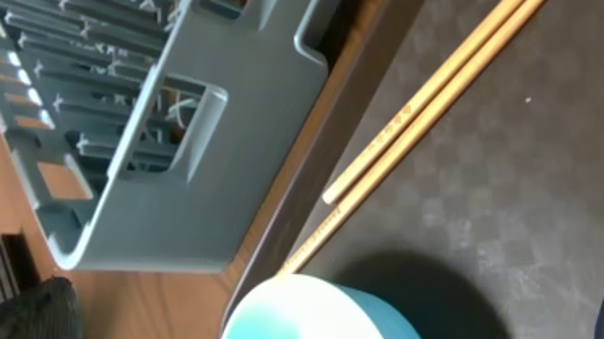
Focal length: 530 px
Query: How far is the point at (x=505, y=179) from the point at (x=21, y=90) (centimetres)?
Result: about 41 centimetres
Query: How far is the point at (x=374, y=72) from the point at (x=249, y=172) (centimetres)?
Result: about 10 centimetres
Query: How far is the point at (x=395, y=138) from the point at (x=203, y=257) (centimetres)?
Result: about 15 centimetres
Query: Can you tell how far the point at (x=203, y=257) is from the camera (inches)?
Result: about 13 inches
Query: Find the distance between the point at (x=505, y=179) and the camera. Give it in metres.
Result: about 0.23 metres
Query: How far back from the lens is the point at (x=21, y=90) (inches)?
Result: about 18 inches
